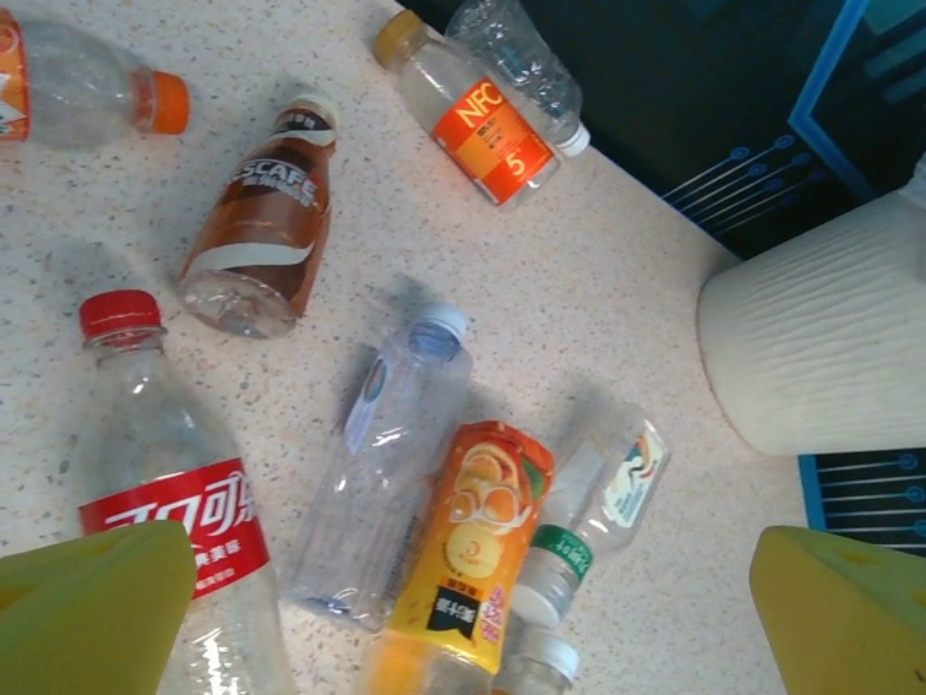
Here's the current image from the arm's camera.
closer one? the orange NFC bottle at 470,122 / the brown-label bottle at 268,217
the brown-label bottle
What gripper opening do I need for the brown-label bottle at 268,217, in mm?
53 mm
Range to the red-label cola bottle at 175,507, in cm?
20.5 cm
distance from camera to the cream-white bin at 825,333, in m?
0.496 m
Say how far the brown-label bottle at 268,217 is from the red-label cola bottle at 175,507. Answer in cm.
13.3 cm
